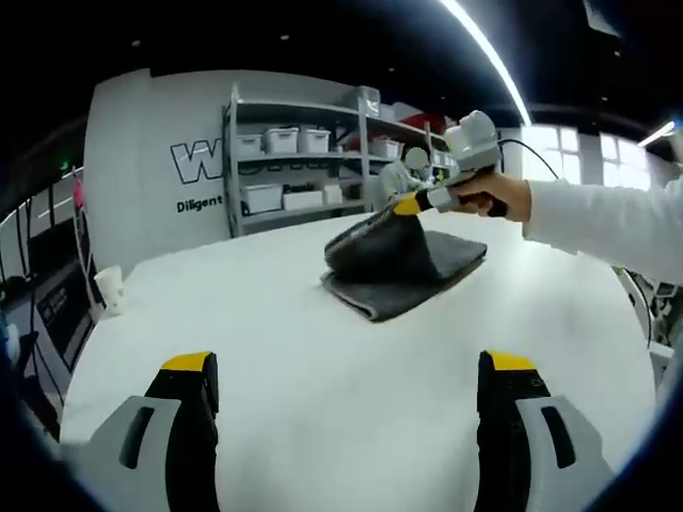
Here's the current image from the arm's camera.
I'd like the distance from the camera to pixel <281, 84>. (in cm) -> approx. 221.8 cm
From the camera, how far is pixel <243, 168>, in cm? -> approx. 223.7 cm
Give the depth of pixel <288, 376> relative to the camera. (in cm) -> approx. 19.1 cm
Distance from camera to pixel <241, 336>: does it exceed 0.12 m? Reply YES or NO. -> YES
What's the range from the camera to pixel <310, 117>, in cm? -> approx. 238.6 cm
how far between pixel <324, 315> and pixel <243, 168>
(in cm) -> approx. 248.5 cm
